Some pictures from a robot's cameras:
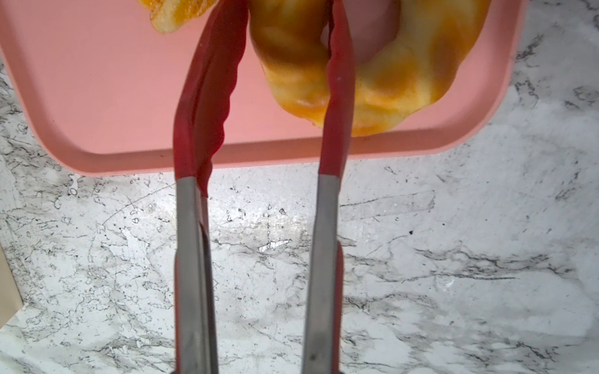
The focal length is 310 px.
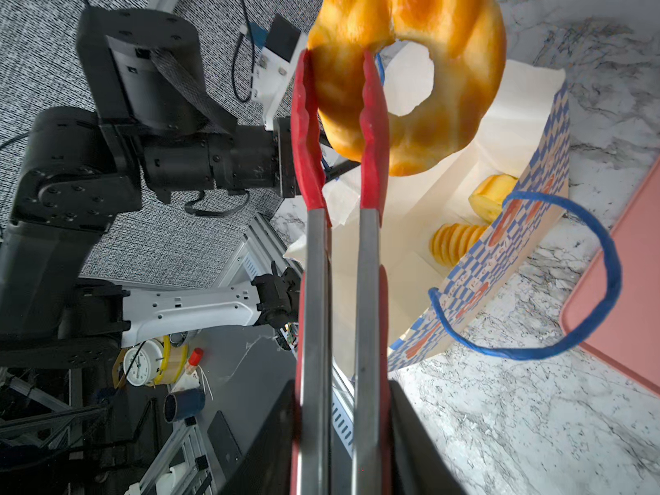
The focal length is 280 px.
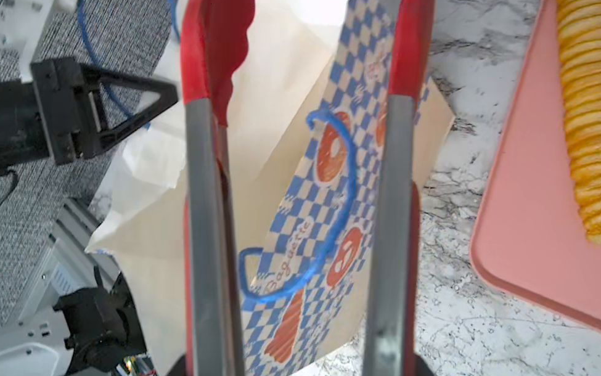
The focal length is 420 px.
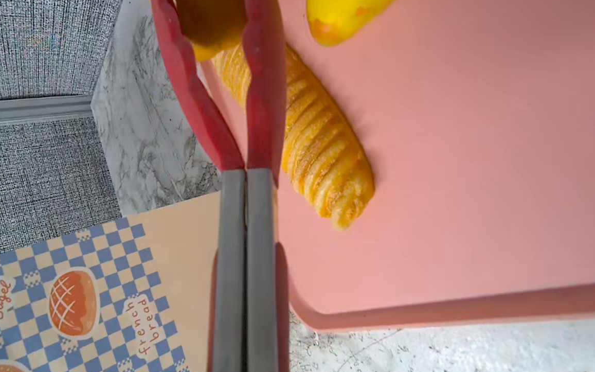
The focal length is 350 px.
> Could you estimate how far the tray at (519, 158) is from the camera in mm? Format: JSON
{"result_mm": 182}
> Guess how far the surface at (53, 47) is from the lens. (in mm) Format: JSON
{"result_mm": 625}
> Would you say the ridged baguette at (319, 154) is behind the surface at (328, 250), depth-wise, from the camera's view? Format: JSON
{"result": false}
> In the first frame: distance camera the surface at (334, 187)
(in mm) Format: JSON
{"result_mm": 91}
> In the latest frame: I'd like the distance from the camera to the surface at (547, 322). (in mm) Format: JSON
{"result_mm": 189}
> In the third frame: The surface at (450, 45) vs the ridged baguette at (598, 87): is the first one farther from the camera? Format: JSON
{"result": true}
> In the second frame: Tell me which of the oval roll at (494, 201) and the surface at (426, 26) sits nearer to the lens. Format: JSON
{"result": "surface at (426, 26)"}
